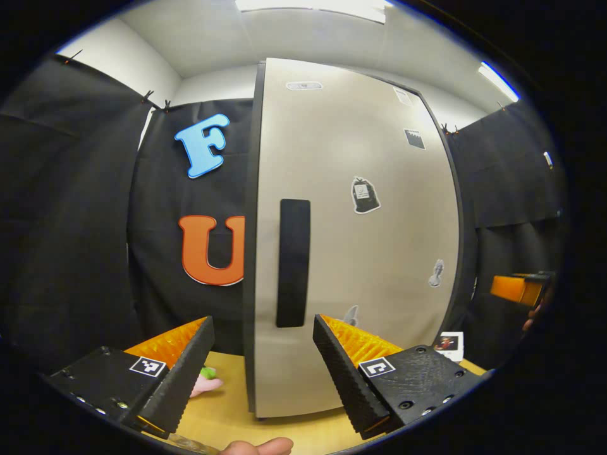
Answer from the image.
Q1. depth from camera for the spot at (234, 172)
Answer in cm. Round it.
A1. 73

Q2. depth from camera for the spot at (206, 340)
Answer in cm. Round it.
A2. 11

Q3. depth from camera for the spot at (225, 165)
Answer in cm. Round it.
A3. 72

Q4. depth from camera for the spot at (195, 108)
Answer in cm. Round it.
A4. 74

